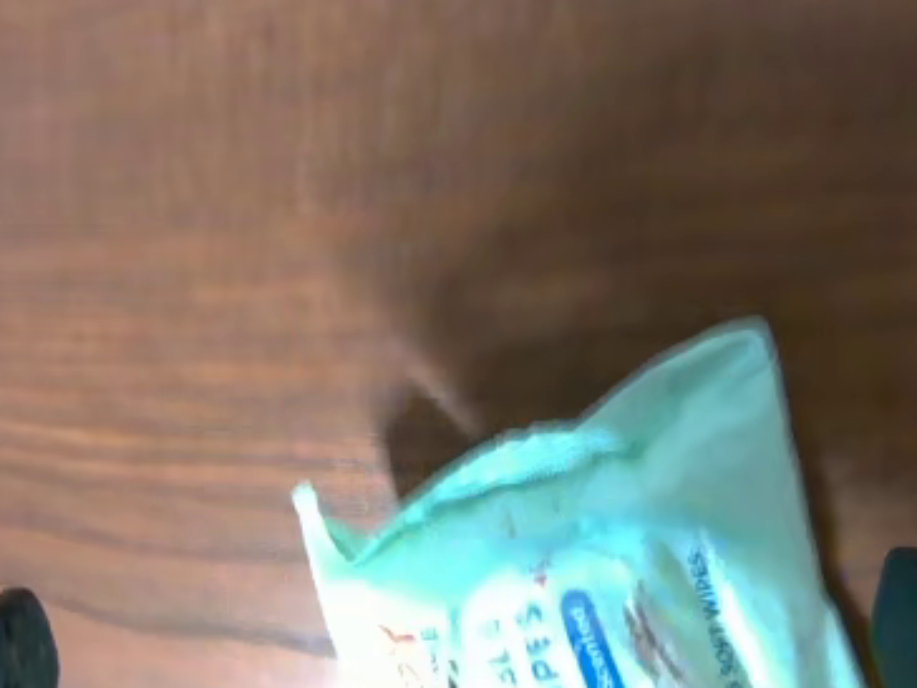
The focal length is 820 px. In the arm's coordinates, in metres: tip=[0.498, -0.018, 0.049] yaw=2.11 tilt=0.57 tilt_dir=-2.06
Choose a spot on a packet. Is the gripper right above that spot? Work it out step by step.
Packet: pixel (583, 616)
Where the gripper would land: (488, 597)
Gap right in the picture ≈ 0.014 m
Gap up in the picture ≈ -0.002 m
Picture right, in the arm's axes = (cos(yaw), sin(yaw)) = (cos(2.11), sin(2.11)) = (-0.513, 0.858)
Picture up, in the arm's axes = (-sin(yaw), cos(yaw)) = (-0.858, -0.513)
Move = gap right × picture right + gap up × picture up = 0.014 × (-0.513, 0.858) + (-0.002) × (-0.858, -0.513) = (-0.005, 0.013) m
Target = tip + move = (0.498, -0.018) + (-0.005, 0.013) = (0.493, -0.005) m
Distance to move = √((-0.005)² + 0.013²) = 0.014 m
Lined up (within 0.02 m)? 0.014 < 0.02, so yes
